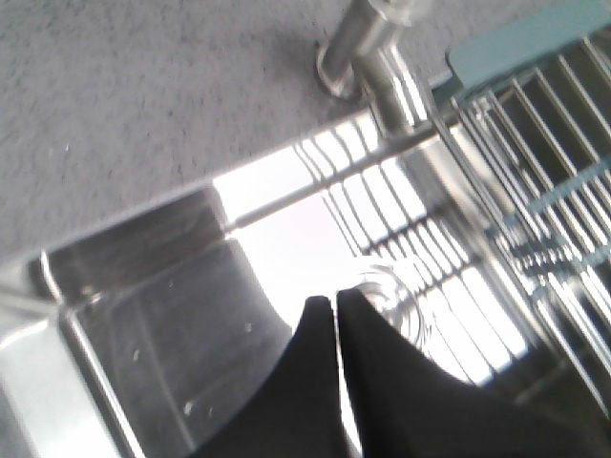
How far into the scene is the spot at (547, 357), counting from the camera?
Options: 259 mm | 936 mm | 136 mm | 492 mm
492 mm
Which one is less deep in the scene, the spot at (309, 42) or the spot at (534, 20)?
Options: the spot at (534, 20) | the spot at (309, 42)
the spot at (309, 42)
what depth is the spot at (495, 404) at
Options: 61 mm | 104 mm | 308 mm | 179 mm
61 mm
please estimate depth for the spot at (138, 240)
Options: 324 mm | 115 mm | 193 mm
324 mm
